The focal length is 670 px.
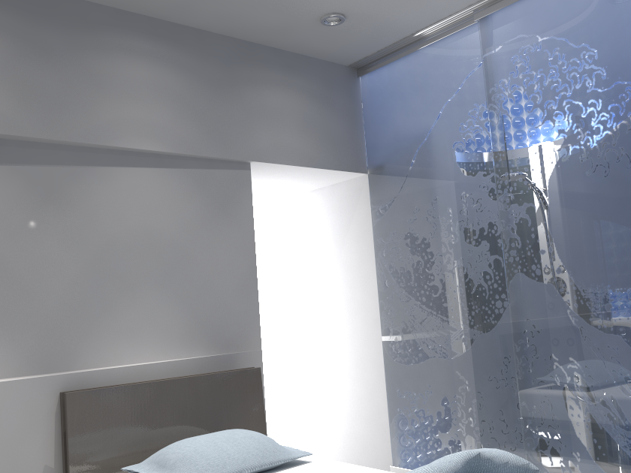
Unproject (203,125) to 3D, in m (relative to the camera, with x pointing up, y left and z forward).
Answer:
(0.62, 0.63, 3.73)

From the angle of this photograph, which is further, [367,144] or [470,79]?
[367,144]

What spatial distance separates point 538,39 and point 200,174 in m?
1.95

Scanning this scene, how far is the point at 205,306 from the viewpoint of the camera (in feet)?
11.9

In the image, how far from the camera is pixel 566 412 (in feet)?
11.0

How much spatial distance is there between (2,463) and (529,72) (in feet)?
10.3

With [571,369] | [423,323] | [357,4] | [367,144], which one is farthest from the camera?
[367,144]

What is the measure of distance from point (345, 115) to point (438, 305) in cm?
142

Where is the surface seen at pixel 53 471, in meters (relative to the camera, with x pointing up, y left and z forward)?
(-1.03, 1.14, 2.90)

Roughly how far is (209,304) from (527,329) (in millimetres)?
1709

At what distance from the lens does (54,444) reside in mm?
2922

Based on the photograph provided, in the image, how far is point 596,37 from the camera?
10.6ft

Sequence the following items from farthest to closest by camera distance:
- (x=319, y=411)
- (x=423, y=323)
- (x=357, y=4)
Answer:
(x=319, y=411), (x=423, y=323), (x=357, y=4)

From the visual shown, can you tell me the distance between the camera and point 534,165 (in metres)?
3.51

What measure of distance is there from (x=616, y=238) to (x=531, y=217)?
47 cm

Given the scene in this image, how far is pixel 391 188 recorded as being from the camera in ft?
14.3

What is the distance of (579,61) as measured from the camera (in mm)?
3316

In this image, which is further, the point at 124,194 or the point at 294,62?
the point at 294,62

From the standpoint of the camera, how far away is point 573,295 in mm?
3330

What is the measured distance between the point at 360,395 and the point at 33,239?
245 cm

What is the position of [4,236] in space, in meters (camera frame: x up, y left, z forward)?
(0.00, 1.43, 3.03)

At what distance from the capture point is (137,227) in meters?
3.45

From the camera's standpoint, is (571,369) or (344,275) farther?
(344,275)
